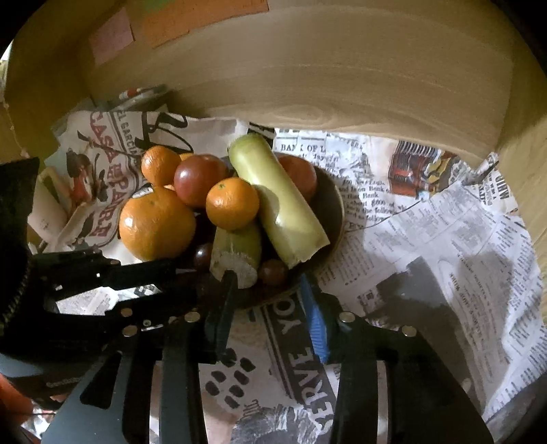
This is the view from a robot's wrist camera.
At what distance from the camera does the sticker at (143, 192) appear, in mm?
Answer:
I'd say 147 millimetres.
Camera distance of the dark bowl at (330, 204), in mm?
Answer:
About 183 millimetres.
Distance of the wooden wall at (342, 85) from the lens, in mm?
Answer:
It's about 199 millimetres away.
Who is nearer to the camera, pixel (344, 354) or pixel (201, 170)?
Answer:
Going with pixel (344, 354).
What is the distance between the camera and the red tomato at (198, 180), in mm?
Answer:
It's 147 millimetres away.
Report the depth value at pixel (364, 273). In mm, please.
Answer:
I'd estimate 149 millimetres.
